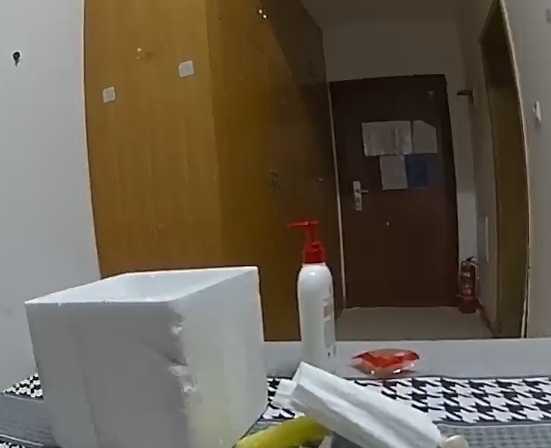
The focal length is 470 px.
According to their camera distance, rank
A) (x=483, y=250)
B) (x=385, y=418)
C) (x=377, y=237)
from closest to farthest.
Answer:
(x=385, y=418), (x=483, y=250), (x=377, y=237)

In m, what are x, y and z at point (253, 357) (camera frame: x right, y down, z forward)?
(-0.022, 0.136, 0.460)

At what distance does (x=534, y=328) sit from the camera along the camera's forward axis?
6.192ft

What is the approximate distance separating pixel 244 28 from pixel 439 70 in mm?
2392

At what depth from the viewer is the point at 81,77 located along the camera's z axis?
181.2cm

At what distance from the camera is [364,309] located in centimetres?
399.8

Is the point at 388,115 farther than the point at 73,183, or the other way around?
the point at 388,115

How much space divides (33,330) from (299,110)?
2749 mm

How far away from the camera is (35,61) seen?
61.14 inches

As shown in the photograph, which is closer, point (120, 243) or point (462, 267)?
point (120, 243)

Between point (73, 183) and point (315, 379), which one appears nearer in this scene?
point (315, 379)

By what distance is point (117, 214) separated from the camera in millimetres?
1823

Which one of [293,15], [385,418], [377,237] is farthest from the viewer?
[377,237]

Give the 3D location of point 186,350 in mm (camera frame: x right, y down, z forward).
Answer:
(-69, 95, 341)

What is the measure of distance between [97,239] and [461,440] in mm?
1808

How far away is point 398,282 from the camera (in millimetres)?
3997

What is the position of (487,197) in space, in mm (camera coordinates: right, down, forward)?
(1529, -247, 3123)

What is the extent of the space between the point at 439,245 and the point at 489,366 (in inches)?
138.83

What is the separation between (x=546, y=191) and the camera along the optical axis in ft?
5.540

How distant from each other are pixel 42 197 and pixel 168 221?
49.5cm

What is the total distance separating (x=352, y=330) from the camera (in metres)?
3.425

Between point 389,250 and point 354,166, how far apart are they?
2.625ft

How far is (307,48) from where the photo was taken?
3402 millimetres
